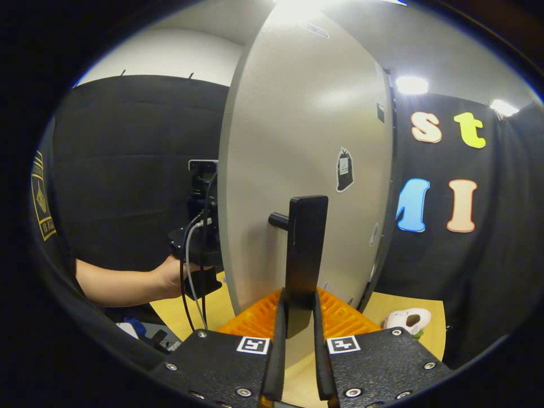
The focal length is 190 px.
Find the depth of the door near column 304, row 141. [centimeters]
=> 15.2 cm
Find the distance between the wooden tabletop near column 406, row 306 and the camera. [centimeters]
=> 51.3 cm
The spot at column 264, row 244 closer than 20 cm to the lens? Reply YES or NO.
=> YES
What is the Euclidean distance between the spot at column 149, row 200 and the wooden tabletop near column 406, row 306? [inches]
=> 53.8 in
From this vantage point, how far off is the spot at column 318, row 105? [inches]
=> 6.1 in
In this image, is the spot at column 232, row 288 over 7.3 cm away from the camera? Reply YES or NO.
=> YES
